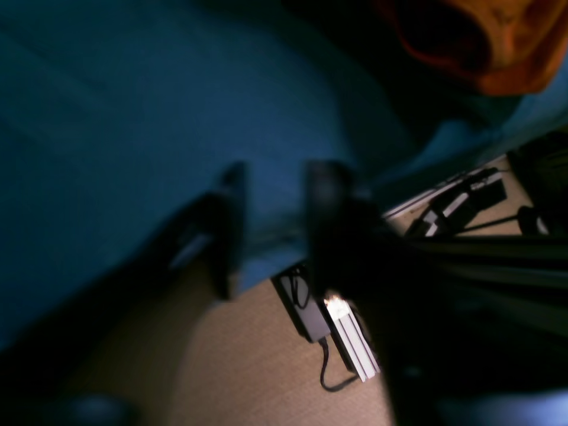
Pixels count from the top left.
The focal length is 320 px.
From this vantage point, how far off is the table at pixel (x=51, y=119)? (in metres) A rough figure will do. Estimated at 0.17 metres.
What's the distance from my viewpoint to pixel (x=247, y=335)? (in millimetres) 903 millimetres, roughly.
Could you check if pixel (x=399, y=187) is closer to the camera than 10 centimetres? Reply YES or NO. NO.
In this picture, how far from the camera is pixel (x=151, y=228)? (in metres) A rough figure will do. About 0.17 metres.
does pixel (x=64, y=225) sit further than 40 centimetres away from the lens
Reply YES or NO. NO.
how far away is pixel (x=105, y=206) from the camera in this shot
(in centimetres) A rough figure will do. It's roughly 17 centimetres from the lens.
